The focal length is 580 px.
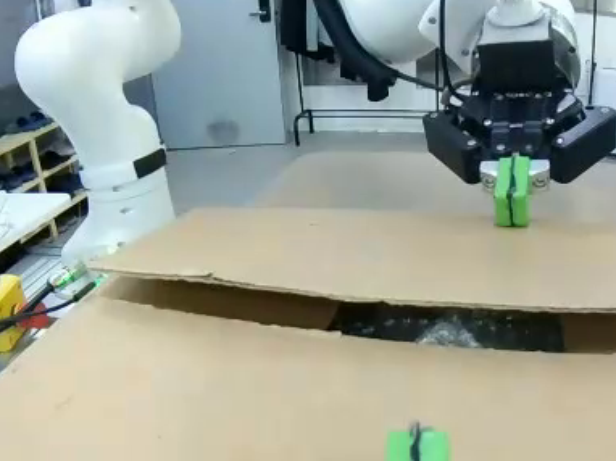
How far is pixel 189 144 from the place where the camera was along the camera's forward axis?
431.6 cm

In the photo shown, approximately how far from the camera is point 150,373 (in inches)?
8.61

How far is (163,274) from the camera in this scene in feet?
0.844

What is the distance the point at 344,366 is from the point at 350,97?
404.1cm

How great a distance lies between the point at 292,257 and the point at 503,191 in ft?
0.381

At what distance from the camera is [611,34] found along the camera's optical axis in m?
3.353

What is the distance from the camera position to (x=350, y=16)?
505mm

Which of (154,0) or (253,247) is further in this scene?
(154,0)

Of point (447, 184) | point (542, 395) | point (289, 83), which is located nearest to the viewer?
point (542, 395)

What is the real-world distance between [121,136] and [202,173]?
3106 mm

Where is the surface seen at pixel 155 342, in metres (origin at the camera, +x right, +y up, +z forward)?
(-0.066, -0.046, 0.239)

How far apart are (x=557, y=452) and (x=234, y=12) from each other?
397.5 cm

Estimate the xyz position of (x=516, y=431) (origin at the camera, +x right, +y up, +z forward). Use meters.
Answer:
(0.067, -0.064, 0.169)

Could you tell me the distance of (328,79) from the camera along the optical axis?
13.445 feet

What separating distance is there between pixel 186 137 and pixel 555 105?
4.151 m

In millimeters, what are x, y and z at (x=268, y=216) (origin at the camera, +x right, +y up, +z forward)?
(-24, 8, 346)

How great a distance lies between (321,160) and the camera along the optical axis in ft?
2.641

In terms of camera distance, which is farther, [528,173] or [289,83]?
[289,83]

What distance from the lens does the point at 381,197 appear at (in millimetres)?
650

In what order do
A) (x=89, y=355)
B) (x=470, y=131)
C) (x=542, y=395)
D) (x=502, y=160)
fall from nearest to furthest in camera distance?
(x=542, y=395) < (x=89, y=355) < (x=502, y=160) < (x=470, y=131)

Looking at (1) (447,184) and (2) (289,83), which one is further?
(2) (289,83)

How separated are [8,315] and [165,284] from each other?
53.2cm

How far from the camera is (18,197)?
3.632ft
